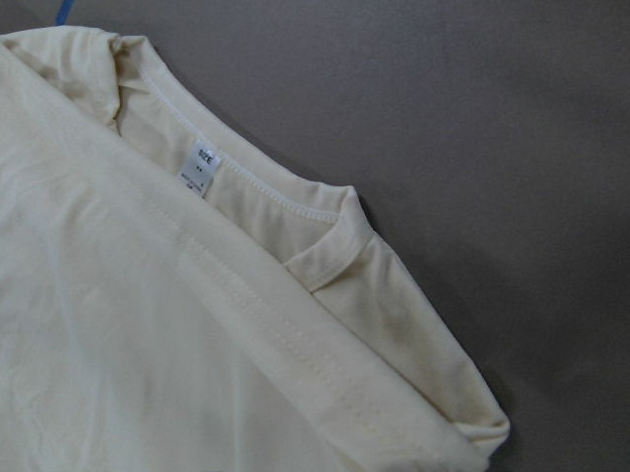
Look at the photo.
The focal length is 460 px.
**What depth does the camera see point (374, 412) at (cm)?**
17.4

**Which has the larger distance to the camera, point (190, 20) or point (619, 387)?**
point (190, 20)

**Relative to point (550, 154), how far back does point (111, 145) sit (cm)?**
8.8

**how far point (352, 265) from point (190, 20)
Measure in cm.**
15.6

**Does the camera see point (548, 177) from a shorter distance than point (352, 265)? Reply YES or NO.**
YES

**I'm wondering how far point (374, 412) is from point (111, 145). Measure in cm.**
19.2

